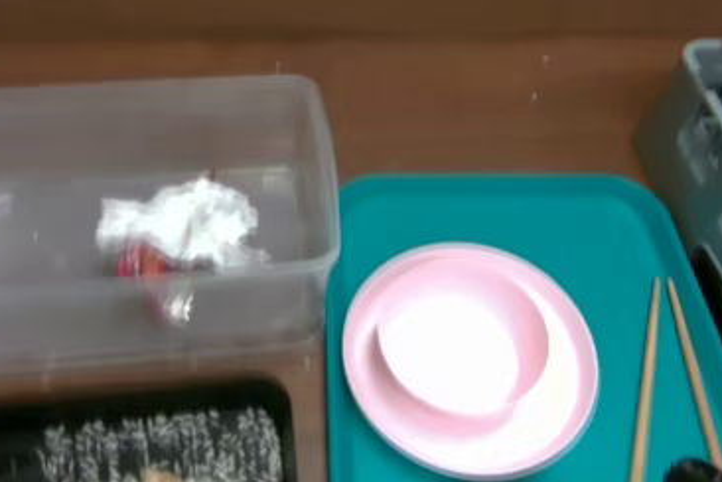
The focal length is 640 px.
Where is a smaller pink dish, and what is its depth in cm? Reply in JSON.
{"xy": [462, 330], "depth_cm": 48.5}
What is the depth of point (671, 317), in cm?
51.5
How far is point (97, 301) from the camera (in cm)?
39.5
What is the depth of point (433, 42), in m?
0.703
